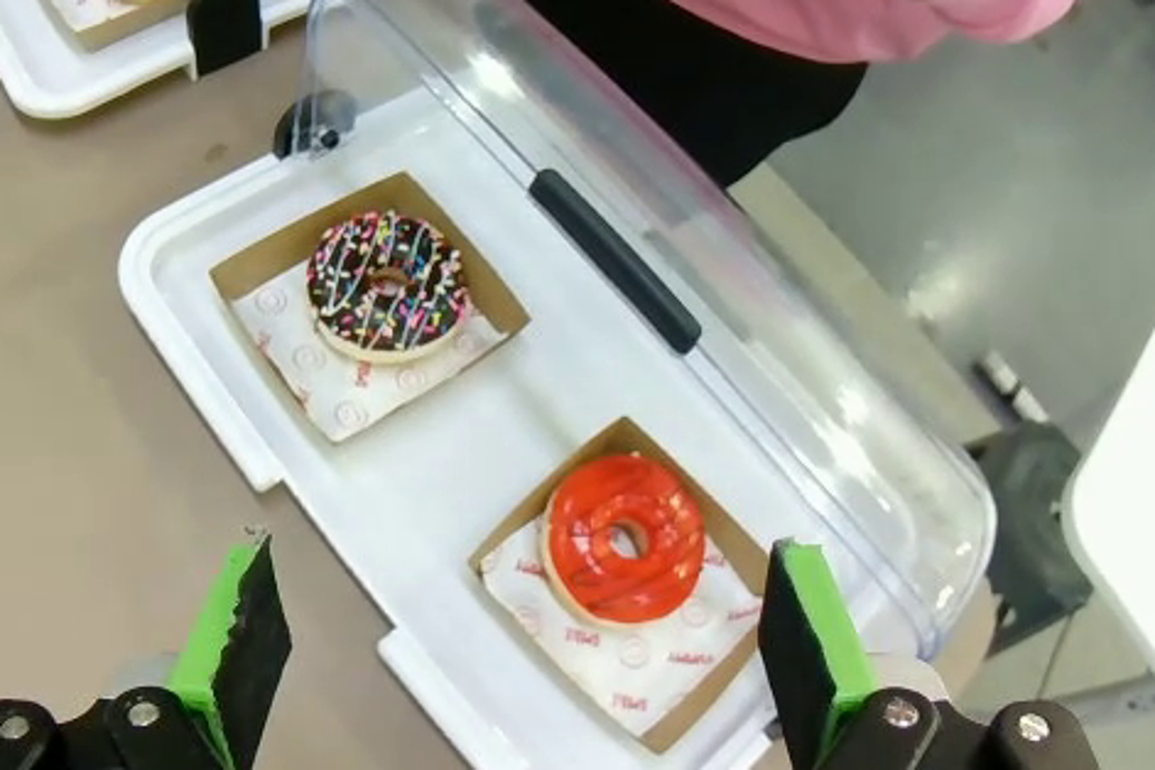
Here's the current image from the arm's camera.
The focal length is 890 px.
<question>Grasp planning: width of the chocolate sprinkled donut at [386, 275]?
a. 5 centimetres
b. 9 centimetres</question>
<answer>b</answer>
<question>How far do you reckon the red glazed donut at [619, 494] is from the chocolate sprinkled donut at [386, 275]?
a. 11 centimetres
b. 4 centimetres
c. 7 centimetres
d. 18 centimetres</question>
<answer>d</answer>
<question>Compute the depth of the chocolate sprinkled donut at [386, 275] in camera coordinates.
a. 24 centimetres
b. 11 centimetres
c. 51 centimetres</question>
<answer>c</answer>
